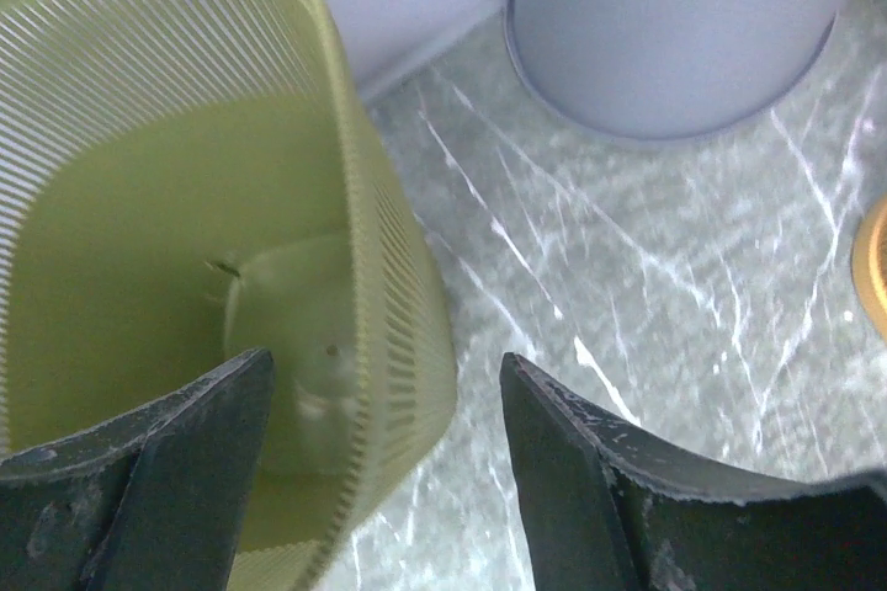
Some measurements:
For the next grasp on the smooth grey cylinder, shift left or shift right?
Easy: right.
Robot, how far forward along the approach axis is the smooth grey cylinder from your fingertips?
Approximately 26.4 cm.
